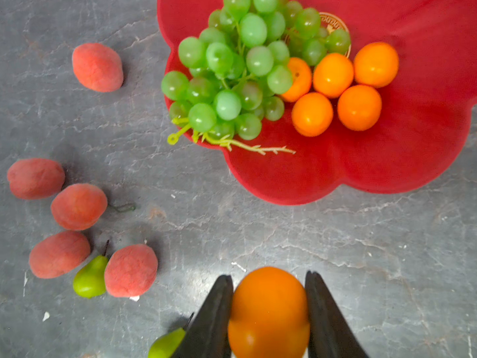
<question>What side-to-side motion aligns the claw with the glossy orange fake fruit at (332, 80)?</question>
<answer>5.3 centimetres right</answer>
<question>Looking at the image, is the red bowl at (456, 14) situated on the gripper's left or right?</question>
<answer>right</answer>
<question>Let me know the depth of the glossy orange fake fruit at (332, 80).</question>
<answer>17.1 centimetres</answer>
<question>What is the depth gap between the gripper fingertips and the red bowl at (456, 14), along the approach direction only?</question>
<answer>11.5 centimetres</answer>
<question>From the hand camera, give the glossy orange fake fruit at (332, 80)'s vertical offset from the gripper centerline.</question>
<answer>6.1 centimetres up</answer>
